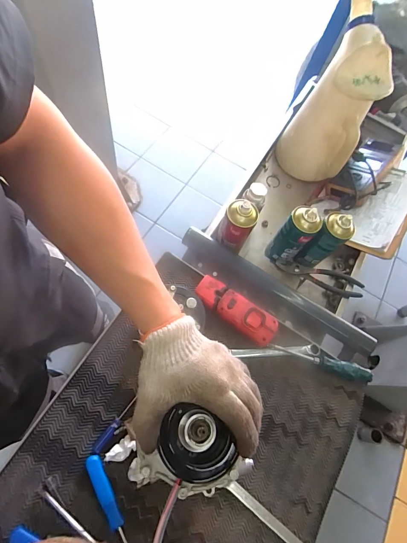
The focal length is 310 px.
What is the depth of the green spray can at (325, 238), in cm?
65.6
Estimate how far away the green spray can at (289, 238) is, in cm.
65.9
